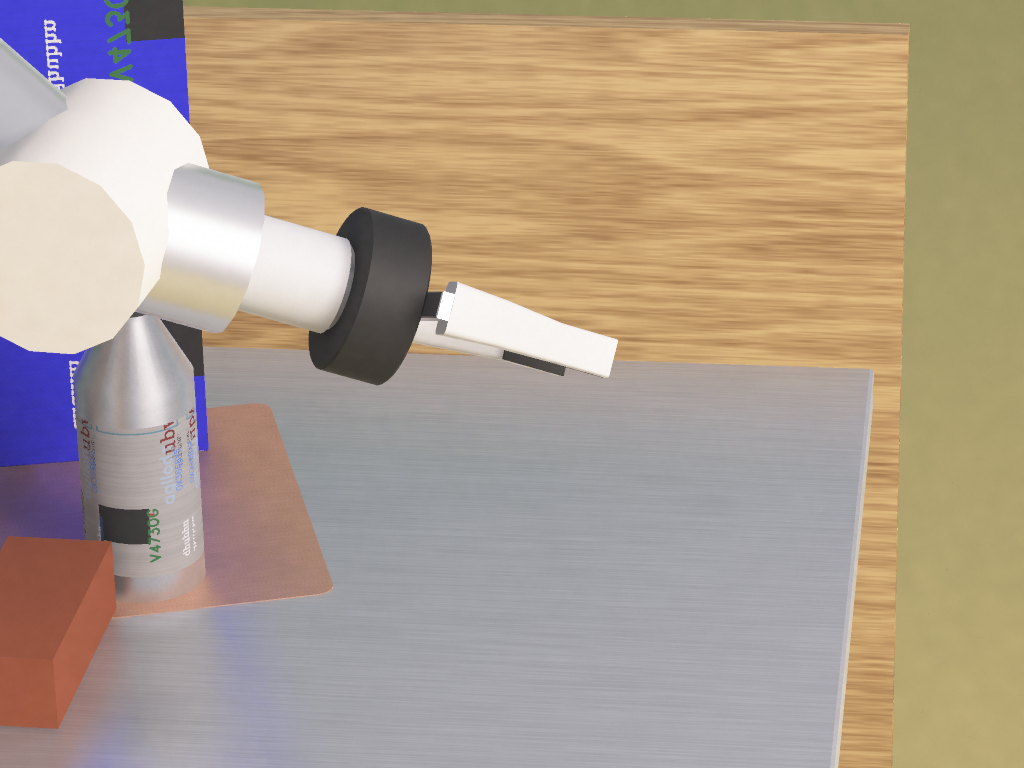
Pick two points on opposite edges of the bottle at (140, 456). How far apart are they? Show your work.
Actual size ~ 6.1 cm
Opposite edges: (79, 461), (198, 453)
Size in pixels = sqrt((198 - 79)**2 + (461 - 453)**2) = 119 px
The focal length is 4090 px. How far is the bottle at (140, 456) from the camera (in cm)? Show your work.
Distance from the camera = focal length * actual size / size in pixels = 4090 * 6.1 / 119 = 209.7 cm
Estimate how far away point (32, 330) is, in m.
1.688
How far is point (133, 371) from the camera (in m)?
2.081
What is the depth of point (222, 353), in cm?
240.8
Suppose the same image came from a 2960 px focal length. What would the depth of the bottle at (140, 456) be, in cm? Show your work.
Distance from the camera = focal length * actual size / size in pixels = 2960 * 6.1 / 119 = 151.7 cm
